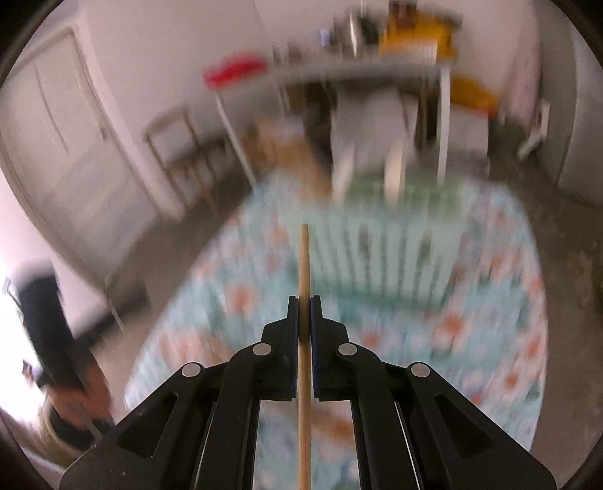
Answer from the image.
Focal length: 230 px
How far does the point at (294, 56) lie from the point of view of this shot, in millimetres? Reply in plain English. Depth: 698 millimetres.
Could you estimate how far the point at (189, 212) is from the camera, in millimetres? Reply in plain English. Estimated at 1583 millimetres.
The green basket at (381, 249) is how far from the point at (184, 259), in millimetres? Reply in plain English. Roughly 1278 millimetres.
